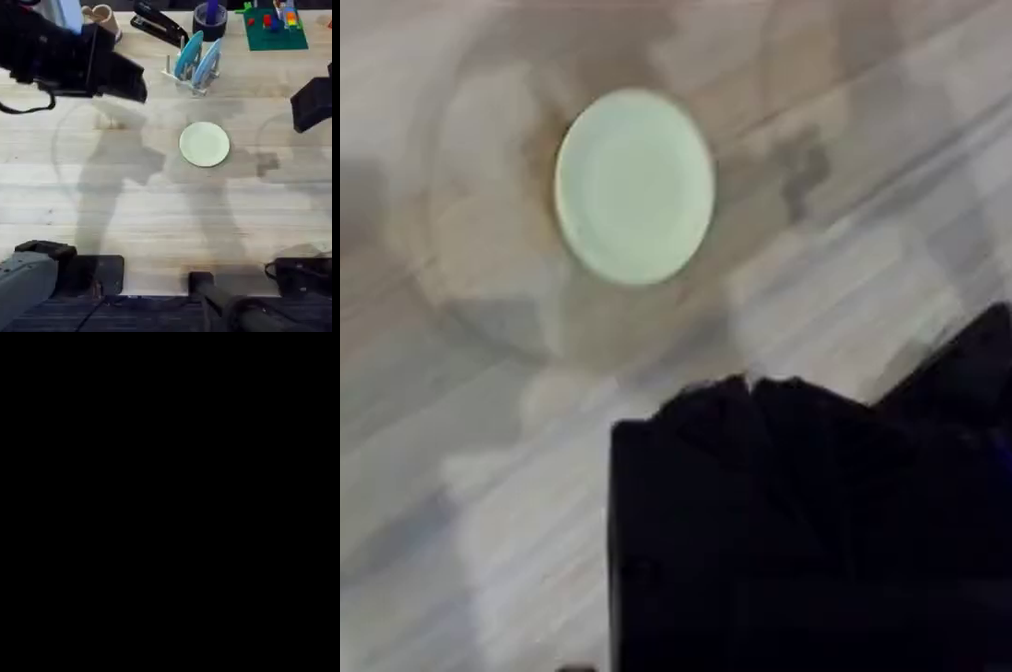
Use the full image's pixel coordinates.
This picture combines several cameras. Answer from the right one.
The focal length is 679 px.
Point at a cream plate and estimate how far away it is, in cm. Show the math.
Location: (635, 187)
Edge pixels: (635, 88), (635, 286)
Size in the image = 286 − 88 = 198 px
True size ≈ 12.0 cm
Depth = focal length × true size ÷ size in the image = 679 × 12.0 ÷ 198 = 41.2 cm
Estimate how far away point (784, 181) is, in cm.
48.6
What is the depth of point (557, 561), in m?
0.429
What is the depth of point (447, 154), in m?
0.370
